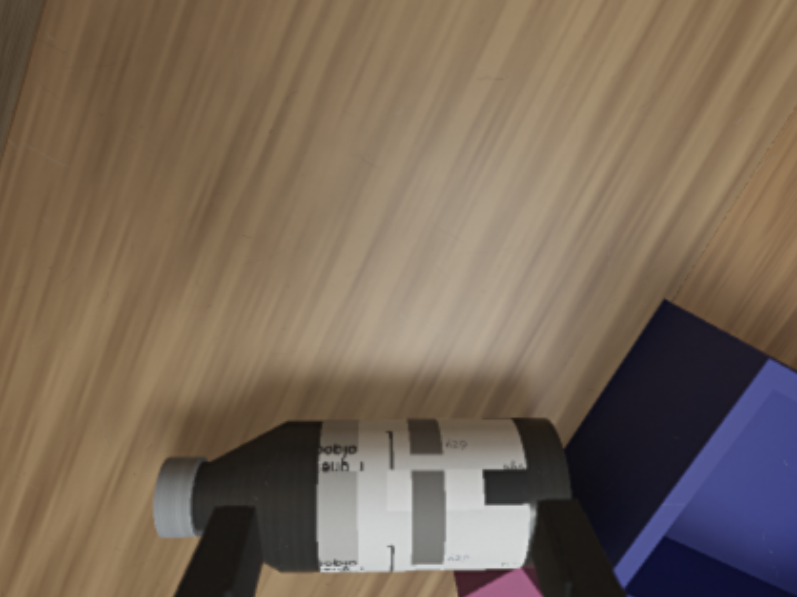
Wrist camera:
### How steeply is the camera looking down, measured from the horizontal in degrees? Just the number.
74

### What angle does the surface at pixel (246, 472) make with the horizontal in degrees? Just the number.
60

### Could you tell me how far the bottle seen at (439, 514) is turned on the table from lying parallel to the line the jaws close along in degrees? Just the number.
1

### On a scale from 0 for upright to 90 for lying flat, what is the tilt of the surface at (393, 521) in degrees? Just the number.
76

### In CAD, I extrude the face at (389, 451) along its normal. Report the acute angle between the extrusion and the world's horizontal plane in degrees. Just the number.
25

